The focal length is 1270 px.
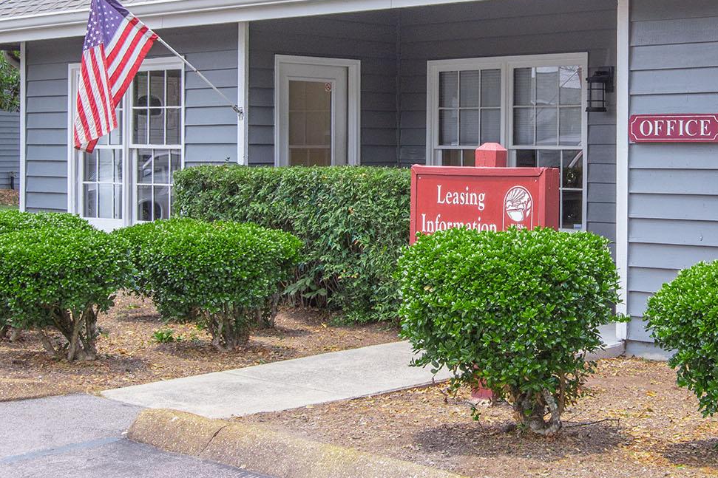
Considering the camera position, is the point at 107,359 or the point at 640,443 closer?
the point at 640,443

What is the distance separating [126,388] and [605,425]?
128 inches

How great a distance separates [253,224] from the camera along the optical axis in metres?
10.5

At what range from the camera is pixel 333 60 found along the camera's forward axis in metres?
13.1

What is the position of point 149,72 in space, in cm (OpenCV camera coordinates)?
(-225, -182, 1424)

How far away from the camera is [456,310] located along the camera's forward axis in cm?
627

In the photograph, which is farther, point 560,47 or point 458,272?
point 560,47

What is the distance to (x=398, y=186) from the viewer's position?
33.7 feet

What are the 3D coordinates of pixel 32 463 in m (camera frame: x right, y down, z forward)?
(-1.63, 1.13, 6.84)

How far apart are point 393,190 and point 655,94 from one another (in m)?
2.32

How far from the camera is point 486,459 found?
622cm

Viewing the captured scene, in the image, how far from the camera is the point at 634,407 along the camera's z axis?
24.7ft

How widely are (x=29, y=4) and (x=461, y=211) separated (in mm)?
9009

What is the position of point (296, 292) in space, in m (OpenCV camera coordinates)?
(-0.53, 0.46, 11.41)

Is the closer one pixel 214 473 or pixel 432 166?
pixel 214 473

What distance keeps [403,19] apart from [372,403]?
652 cm

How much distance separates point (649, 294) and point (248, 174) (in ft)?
13.7

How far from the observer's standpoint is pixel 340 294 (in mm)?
11032

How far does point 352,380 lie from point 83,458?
208 centimetres

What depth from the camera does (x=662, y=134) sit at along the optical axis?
8999 mm

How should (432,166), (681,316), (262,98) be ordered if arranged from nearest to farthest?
(681,316) → (432,166) → (262,98)

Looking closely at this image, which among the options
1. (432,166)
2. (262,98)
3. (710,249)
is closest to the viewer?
(710,249)

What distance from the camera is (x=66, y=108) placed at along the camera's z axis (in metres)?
15.6
